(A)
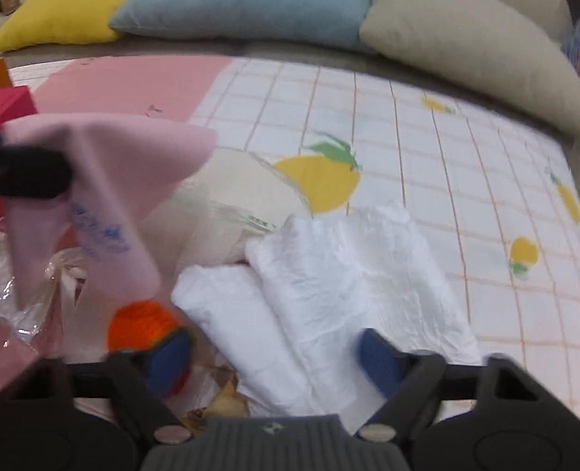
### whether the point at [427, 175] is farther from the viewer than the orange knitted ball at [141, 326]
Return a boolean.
True

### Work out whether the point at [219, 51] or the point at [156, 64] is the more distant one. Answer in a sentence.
When the point at [219, 51] and the point at [156, 64] are compared by camera distance, the farther is the point at [219, 51].

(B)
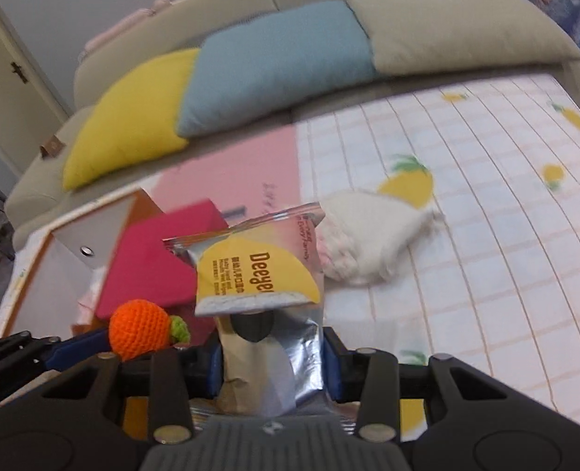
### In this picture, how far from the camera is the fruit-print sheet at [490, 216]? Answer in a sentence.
The camera is separated from the fruit-print sheet at [490, 216] by 34.6cm.

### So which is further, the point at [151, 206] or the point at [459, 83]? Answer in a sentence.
Given the point at [151, 206] and the point at [459, 83], the farther one from the lens is the point at [459, 83].

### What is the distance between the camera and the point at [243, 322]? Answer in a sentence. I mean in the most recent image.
The point at [243, 322] lies at roughly 12.3cm from the camera.

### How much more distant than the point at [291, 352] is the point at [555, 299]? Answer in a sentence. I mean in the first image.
From the camera, the point at [555, 299] is more distant than the point at [291, 352] by 11.3cm.

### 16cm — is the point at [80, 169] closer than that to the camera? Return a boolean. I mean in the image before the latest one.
True

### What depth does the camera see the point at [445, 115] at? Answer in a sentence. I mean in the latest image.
Seen from the camera, the point at [445, 115] lies at a depth of 48.2cm.

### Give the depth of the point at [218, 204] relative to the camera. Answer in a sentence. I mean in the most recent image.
The point at [218, 204] has a depth from the camera of 53.0cm.

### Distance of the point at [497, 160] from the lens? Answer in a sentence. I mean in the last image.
The scene depth at the point at [497, 160] is 39.2cm.

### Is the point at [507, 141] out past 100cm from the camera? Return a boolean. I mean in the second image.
False

